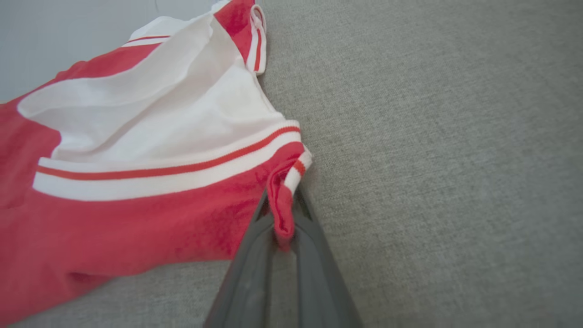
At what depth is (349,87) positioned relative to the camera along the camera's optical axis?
12.7cm

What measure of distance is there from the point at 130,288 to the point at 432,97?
6.84 inches

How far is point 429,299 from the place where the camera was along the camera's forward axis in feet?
0.247

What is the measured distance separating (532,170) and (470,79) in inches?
2.17

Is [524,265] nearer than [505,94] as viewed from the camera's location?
Yes

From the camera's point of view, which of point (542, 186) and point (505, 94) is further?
point (505, 94)

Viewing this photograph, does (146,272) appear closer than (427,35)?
Yes

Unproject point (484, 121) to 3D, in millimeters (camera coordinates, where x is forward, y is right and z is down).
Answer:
(98, 87, -27)

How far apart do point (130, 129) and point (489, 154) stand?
19.3 cm

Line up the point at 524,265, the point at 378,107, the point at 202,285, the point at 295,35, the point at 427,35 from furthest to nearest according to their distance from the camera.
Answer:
1. the point at 295,35
2. the point at 427,35
3. the point at 378,107
4. the point at 202,285
5. the point at 524,265

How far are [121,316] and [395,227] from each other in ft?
0.413

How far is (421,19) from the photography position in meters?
0.147

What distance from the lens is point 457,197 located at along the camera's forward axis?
8.6cm

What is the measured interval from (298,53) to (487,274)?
0.525 ft

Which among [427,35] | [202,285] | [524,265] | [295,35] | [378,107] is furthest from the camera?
[295,35]

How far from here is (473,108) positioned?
10.2cm

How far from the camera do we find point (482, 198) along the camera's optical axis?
0.084 meters

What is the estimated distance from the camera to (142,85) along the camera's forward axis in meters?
0.138

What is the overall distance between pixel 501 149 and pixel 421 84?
5.0 centimetres

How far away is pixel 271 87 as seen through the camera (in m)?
0.143

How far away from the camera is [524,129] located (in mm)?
91

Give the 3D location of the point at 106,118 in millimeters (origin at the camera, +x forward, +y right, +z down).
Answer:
(139, -119, -41)

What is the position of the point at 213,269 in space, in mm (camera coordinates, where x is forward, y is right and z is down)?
(98, -35, 39)
